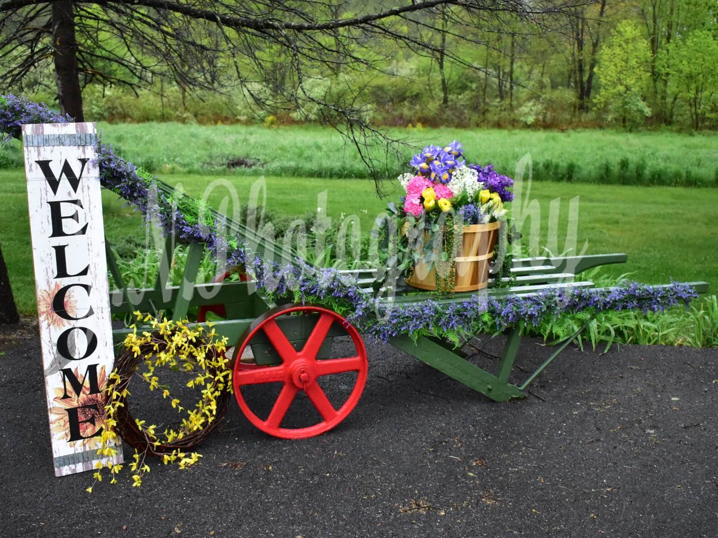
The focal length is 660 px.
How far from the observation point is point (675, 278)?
6252mm

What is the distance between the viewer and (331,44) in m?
6.10

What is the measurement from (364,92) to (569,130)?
2.43 m

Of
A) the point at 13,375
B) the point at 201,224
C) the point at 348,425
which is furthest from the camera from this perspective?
the point at 13,375

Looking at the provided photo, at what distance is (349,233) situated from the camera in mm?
6254

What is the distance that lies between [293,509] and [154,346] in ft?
2.88

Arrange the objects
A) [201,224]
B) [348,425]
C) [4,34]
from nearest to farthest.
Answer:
[201,224] → [348,425] → [4,34]

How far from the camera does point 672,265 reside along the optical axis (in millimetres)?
6452

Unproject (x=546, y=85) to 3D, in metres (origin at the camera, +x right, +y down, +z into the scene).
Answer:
(2.00, -1.96, 7.03)

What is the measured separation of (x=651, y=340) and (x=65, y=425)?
3848mm

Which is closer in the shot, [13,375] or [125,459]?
[125,459]

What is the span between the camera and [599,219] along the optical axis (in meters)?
6.90

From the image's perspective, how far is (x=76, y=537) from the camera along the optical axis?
2315 millimetres

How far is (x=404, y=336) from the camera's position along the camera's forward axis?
3141mm

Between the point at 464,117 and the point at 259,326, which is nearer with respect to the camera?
the point at 259,326

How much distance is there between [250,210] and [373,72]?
6.08ft

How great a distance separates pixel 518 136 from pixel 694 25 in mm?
1957

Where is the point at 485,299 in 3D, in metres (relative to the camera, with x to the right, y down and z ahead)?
(0.61, 0.15, 3.16)

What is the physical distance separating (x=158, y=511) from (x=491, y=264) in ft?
6.83

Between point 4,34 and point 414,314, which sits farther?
point 4,34

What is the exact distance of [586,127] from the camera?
278 inches

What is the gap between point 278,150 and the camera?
7.27m

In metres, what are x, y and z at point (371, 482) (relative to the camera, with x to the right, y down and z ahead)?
(0.05, 0.88, 2.70)
